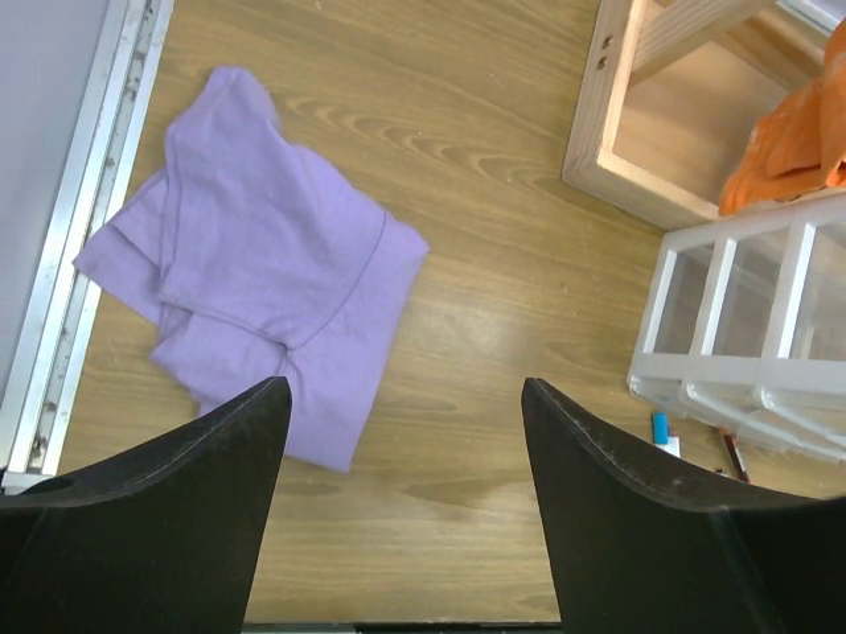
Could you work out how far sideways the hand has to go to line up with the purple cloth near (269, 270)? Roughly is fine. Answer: 10 centimetres left.
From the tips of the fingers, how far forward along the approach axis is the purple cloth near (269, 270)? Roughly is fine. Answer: 17 centimetres.
